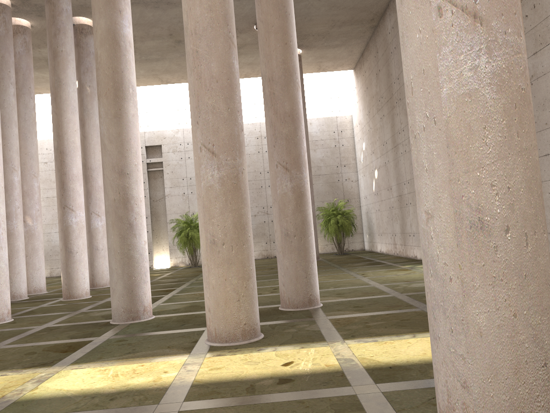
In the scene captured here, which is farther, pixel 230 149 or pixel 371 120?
pixel 371 120

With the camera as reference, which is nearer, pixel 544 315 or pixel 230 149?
pixel 544 315

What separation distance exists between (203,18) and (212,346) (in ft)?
15.7

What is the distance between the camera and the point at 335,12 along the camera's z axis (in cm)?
2001

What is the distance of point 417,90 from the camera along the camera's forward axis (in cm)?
318

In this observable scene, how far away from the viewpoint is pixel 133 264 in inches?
375

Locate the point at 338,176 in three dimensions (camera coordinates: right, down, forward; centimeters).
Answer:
(381, -183, 2878)

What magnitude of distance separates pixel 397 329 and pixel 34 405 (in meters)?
4.66

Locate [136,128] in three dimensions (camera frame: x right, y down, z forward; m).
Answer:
(-2.89, -1.61, 9.91)

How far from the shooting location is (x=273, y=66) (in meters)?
9.53

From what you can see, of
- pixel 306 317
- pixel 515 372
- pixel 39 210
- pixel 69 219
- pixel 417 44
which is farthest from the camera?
pixel 39 210

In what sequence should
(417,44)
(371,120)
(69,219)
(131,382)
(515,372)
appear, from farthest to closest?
(371,120) → (69,219) → (131,382) → (417,44) → (515,372)

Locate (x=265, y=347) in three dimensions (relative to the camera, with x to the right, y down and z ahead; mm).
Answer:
(-128, 1910, 6477)

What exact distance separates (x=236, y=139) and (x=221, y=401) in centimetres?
383

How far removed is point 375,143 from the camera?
23.8 metres

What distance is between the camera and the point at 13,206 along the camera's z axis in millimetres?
16226

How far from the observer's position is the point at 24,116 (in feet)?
59.3

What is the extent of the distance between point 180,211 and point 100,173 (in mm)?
10137

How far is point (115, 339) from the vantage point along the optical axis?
793cm

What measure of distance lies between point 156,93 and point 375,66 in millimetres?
13624

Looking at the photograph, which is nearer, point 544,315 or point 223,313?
point 544,315

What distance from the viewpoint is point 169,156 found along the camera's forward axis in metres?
28.7

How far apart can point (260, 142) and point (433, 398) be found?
25.4 m
